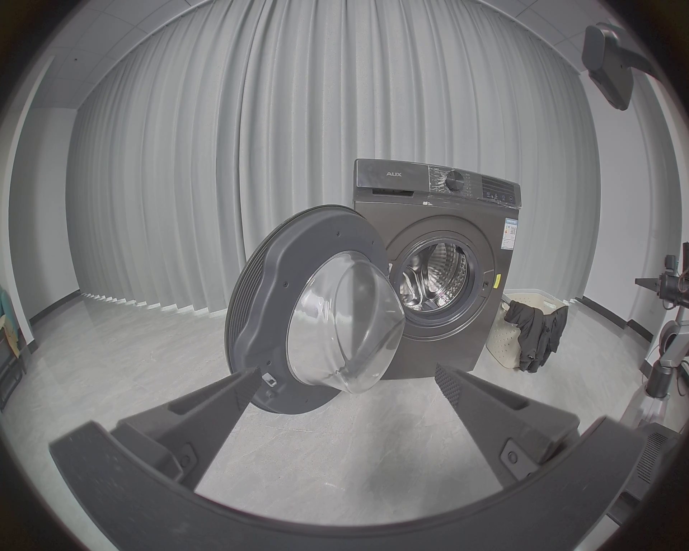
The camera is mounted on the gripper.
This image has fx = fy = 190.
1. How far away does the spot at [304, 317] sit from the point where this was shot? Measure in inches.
around 11 inches
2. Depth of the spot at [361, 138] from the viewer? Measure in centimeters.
around 90 centimeters
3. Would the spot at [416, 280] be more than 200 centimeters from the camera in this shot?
no
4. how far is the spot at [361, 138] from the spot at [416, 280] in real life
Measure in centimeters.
around 84 centimeters
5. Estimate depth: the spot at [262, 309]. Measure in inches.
around 9 inches
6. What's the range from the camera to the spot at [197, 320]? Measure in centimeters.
around 113 centimeters
